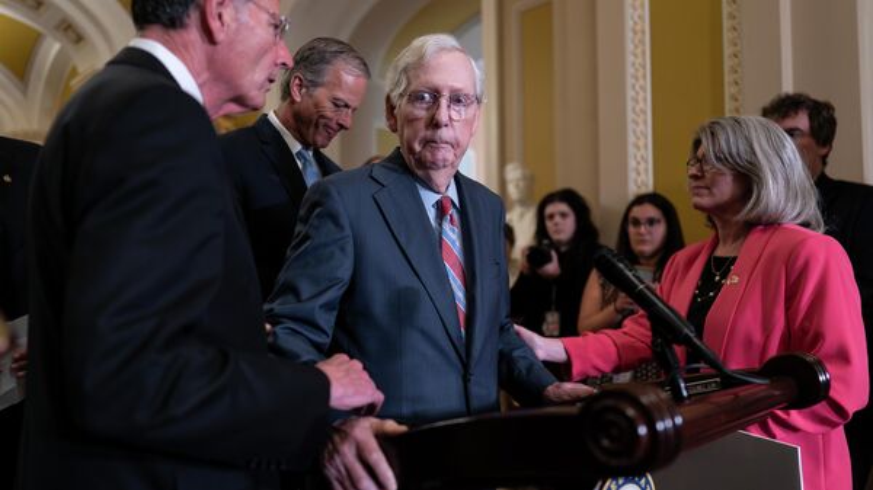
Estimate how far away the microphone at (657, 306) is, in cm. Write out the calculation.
Edge pixels: (596, 254), (720, 372)
Actual size across the view ≈ 25.5 cm
Apparent size = √((720 − 596)² + (372 − 254)²) = 171 px
Focal length ≈ 860 px
Depth = focal length × actual size / apparent size = 860 × 25.5 / 171 = 128.2 cm
